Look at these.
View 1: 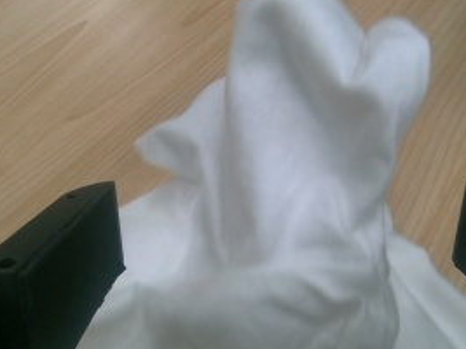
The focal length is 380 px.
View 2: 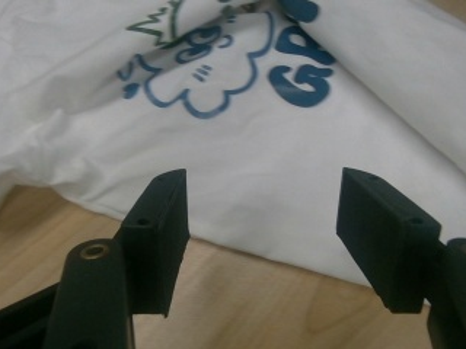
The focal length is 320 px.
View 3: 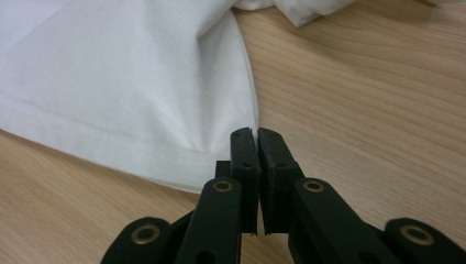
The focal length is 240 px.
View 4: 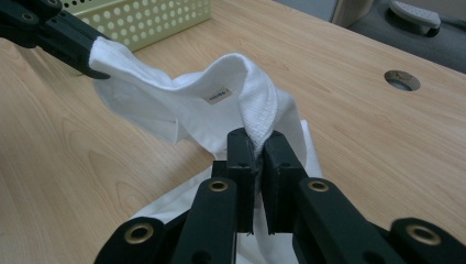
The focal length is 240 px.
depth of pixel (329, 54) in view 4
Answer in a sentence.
Measured from the camera, pixel (329, 54) in view 4 is 395 millimetres away.

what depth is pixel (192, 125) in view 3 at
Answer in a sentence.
The distance between the camera and pixel (192, 125) in view 3 comes out to 109 millimetres.

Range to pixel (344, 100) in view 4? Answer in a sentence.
Measured from the camera, pixel (344, 100) in view 4 is 324 millimetres away.

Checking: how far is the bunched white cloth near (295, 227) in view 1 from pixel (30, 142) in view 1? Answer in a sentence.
The distance separating the bunched white cloth near (295, 227) in view 1 and pixel (30, 142) in view 1 is roughly 147 millimetres.

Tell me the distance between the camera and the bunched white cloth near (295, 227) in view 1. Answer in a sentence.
The z-distance from the camera to the bunched white cloth near (295, 227) in view 1 is 157 millimetres.

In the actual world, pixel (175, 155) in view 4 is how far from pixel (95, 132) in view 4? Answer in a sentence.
Pixel (175, 155) in view 4 and pixel (95, 132) in view 4 sit about 105 millimetres from each other.

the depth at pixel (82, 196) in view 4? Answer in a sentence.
From where the picture was taken, pixel (82, 196) in view 4 is about 231 millimetres away.

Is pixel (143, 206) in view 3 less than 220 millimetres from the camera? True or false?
true

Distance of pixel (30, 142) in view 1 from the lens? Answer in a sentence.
Along the camera's viewing axis, pixel (30, 142) in view 1 is 205 millimetres out.

